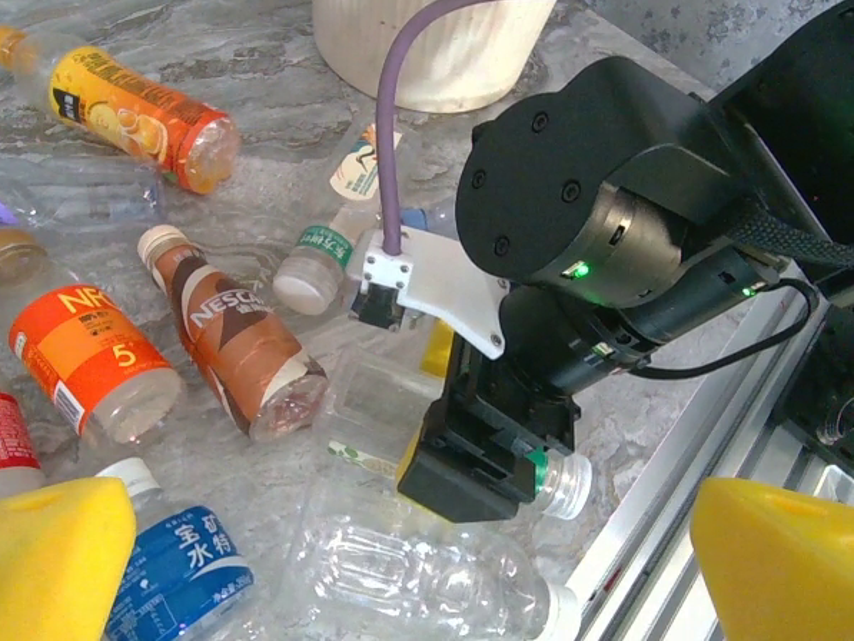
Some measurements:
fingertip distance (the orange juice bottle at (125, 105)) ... 39.8 centimeters
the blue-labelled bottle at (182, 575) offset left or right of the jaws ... 10.0 centimeters to the left
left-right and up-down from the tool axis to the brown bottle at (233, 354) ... 9.7 centimeters to the left, then 8.9 centimeters down
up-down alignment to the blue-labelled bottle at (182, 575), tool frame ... 14.5 centimeters down
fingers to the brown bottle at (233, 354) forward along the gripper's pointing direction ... 19.5 centimeters
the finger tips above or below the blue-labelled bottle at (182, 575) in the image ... above
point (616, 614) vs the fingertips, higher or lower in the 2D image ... lower
